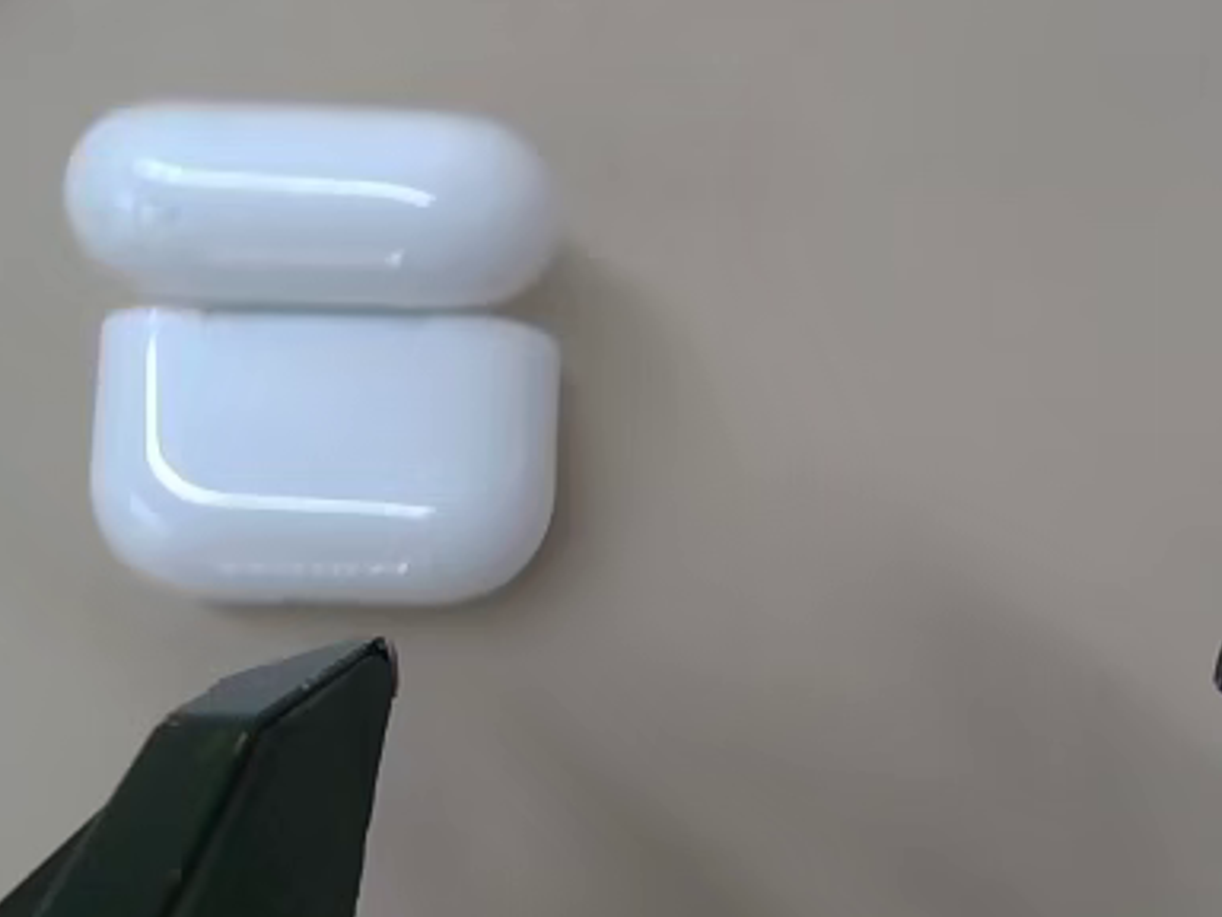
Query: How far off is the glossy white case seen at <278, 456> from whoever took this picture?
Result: About 0.127 m.
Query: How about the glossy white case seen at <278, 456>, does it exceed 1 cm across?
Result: Yep
